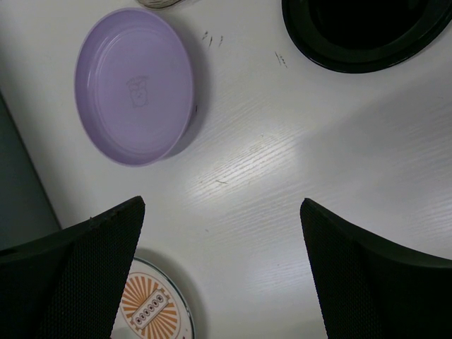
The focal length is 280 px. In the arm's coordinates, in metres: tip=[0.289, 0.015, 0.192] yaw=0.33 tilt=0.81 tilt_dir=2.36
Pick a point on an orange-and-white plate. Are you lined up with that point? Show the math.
Orange-and-white plate: at (154, 312)
Spot straight below the gripper: (296, 161)
Error right in the picture: about -0.208 m
Error up in the picture: about -0.250 m
Picture right, in the arm's axes = (cos(yaw), sin(yaw)) = (cos(0.33), sin(0.33)) = (0.946, 0.324)
Picture up, in the arm's axes = (-sin(yaw), cos(yaw)) = (-0.324, 0.946)
Move = error right * picture right + error up * picture up = -0.208 * (0.946, 0.324) + (-0.250) * (-0.324, 0.946) = (-0.116, -0.304) m
Target = tip + move = (0.289, 0.015) + (-0.116, -0.304) = (0.173, -0.289) m
Length of the move = sqrt((-0.116)^2 + (-0.304)^2) = 0.325 m
Lined up (within 0.02 m)? 0.325 >= 0.02, so no
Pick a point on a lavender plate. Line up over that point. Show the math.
Lavender plate: at (134, 73)
Spot straight below the gripper: (296, 161)
Error right in the picture: about -0.220 m
Error up in the picture: about 0.108 m
Picture right, in the arm's axes = (cos(yaw), sin(yaw)) = (cos(0.33), sin(0.33)) = (0.946, 0.324)
Picture up, in the arm's axes = (-sin(yaw), cos(yaw)) = (-0.324, 0.946)
Move = error right * picture right + error up * picture up = -0.220 * (0.946, 0.324) + 0.108 * (-0.324, 0.946) = (-0.243, 0.031) m
Target = tip + move = (0.289, 0.015) + (-0.243, 0.031) = (0.046, 0.046) m
Length of the move = sqrt((-0.243)^2 + 0.031^2) = 0.245 m
Lined up already (within 0.02 m)? 0.245 >= 0.02, so no
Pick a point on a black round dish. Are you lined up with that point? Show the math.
Black round dish: at (350, 35)
Spot straight below the gripper: (296, 161)
Error right in the picture: about 0.049 m
Error up in the picture: about 0.125 m
Picture right, in the arm's axes = (cos(yaw), sin(yaw)) = (cos(0.33), sin(0.33)) = (0.946, 0.324)
Picture up, in the arm's axes = (-sin(yaw), cos(yaw)) = (-0.324, 0.946)
Move = error right * picture right + error up * picture up = 0.049 * (0.946, 0.324) + 0.125 * (-0.324, 0.946) = (0.006, 0.134) m
Target = tip + move = (0.289, 0.015) + (0.006, 0.134) = (0.295, 0.149) m
Length of the move = sqrt(0.006^2 + 0.134^2) = 0.134 m
Lined up (within 0.02 m)? 0.134 >= 0.02, so no
